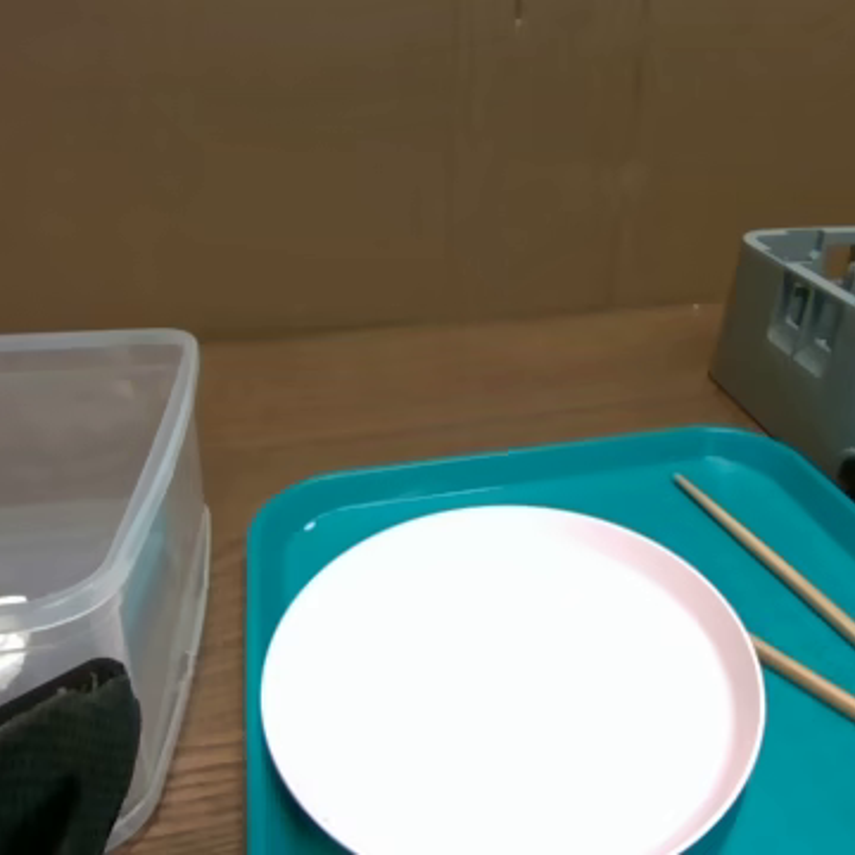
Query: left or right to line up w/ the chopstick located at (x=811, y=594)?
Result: Right
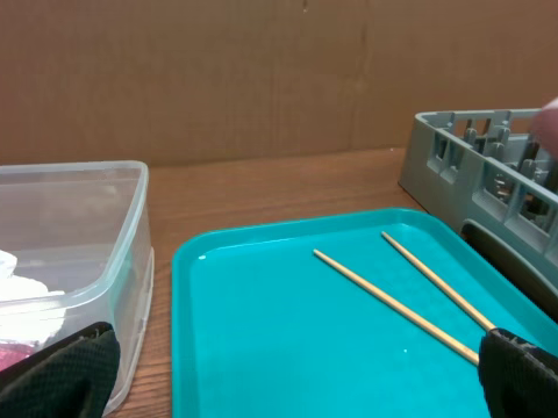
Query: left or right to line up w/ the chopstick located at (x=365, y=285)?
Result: Right
